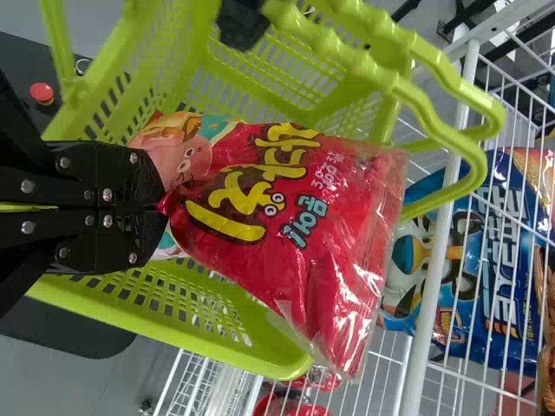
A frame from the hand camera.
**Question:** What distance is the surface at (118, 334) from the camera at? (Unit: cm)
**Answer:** 68.3

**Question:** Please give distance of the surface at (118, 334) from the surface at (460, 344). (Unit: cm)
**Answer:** 61.6

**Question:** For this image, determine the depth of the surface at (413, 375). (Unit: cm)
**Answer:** 26.0

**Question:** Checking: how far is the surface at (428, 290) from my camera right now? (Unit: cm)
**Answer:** 28.1

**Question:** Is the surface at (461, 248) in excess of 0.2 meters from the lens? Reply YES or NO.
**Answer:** YES

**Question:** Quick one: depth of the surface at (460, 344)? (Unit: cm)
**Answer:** 40.6

